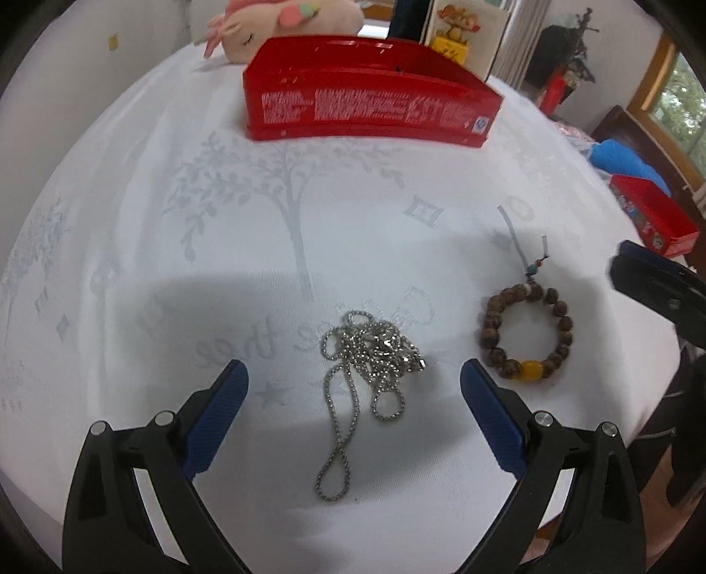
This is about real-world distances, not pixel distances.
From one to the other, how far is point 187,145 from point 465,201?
0.864 ft

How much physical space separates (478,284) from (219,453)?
0.577 feet

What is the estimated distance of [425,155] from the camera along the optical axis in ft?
0.724

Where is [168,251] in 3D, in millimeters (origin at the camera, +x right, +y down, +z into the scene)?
(-124, -26, 149)

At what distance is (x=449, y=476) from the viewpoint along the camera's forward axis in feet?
0.350

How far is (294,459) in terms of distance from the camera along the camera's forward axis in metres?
0.106

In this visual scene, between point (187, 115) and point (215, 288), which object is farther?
point (187, 115)

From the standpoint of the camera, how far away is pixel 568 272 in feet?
0.581

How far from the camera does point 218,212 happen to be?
16.6 centimetres

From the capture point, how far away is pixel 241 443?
106 millimetres

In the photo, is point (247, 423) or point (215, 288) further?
point (215, 288)

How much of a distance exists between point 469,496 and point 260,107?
0.302 metres

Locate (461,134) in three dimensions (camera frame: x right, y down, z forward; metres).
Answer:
(0.110, -0.160, 0.229)

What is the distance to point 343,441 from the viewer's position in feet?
0.370

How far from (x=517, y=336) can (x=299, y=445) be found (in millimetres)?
138

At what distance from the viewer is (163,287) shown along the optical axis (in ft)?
0.450

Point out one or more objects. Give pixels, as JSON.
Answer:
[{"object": "silver chain", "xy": [366, 371]}]

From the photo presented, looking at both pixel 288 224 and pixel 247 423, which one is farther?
pixel 288 224
